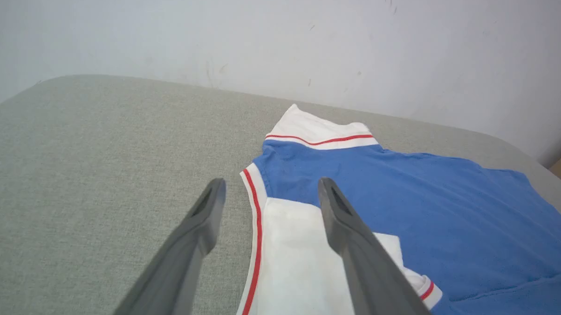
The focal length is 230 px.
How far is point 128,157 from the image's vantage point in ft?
0.83

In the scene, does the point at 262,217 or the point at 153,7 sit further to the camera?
the point at 153,7

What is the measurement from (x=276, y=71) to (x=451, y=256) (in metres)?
0.52

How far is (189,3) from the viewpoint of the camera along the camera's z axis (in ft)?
1.57

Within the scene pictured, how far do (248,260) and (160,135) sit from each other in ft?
0.64

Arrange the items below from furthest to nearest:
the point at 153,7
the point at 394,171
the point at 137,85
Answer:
the point at 153,7
the point at 137,85
the point at 394,171

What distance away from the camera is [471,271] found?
0.22 metres

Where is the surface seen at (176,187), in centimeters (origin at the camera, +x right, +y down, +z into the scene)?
(-10.4, 3.0, 23.1)

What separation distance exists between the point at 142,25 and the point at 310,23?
1.255 feet

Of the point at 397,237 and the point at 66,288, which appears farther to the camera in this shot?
the point at 397,237

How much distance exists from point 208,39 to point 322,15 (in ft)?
0.89

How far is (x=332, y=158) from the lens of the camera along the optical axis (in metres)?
0.30

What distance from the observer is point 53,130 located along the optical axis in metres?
0.27

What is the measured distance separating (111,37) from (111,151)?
1.406ft

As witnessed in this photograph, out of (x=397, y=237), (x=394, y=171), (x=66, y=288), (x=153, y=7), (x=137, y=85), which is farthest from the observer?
(x=153, y=7)

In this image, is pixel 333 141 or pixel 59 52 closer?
pixel 333 141

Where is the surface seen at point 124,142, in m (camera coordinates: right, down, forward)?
(-0.188, -0.018, 0.271)

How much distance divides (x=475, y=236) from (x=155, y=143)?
1.263ft

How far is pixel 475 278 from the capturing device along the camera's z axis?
0.705 feet

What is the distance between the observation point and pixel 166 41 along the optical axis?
0.53 m

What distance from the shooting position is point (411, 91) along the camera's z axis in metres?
0.65

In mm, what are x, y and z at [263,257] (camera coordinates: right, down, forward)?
(-15, 83, 193)

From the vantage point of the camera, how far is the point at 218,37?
0.53 metres
